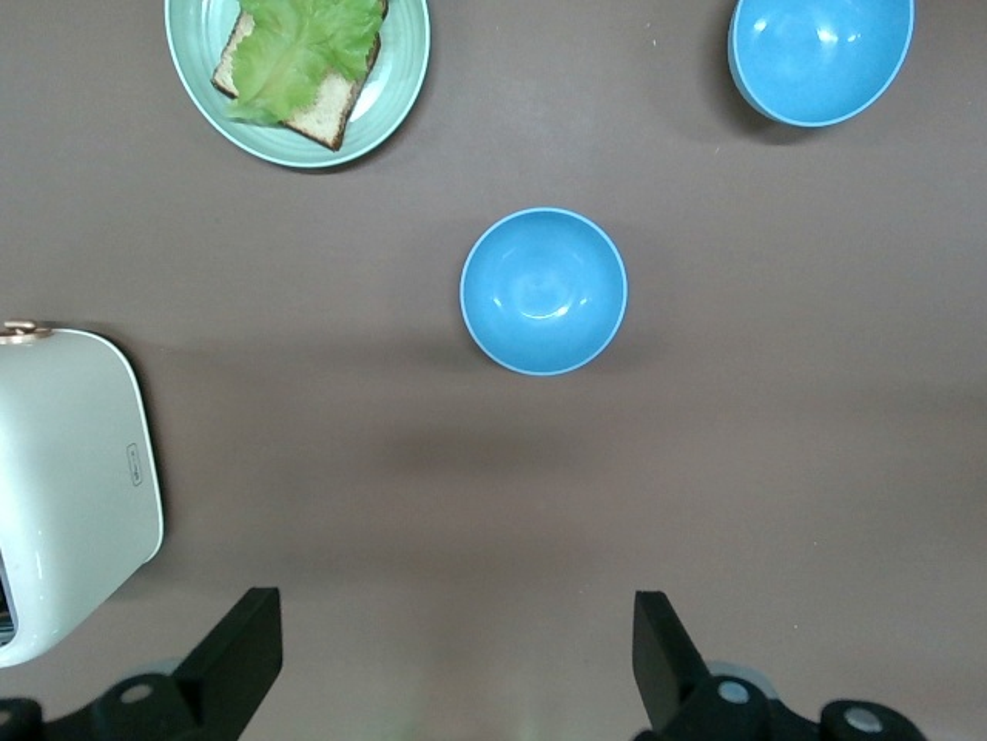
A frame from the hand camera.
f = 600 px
If the lettuce leaf were pushed a little toward the left edge of the frame, would it get farther from the centre?
=> yes
Which way, left or right, would I slide the gripper in a photo edit to move it away from the lettuce leaf?
=> right
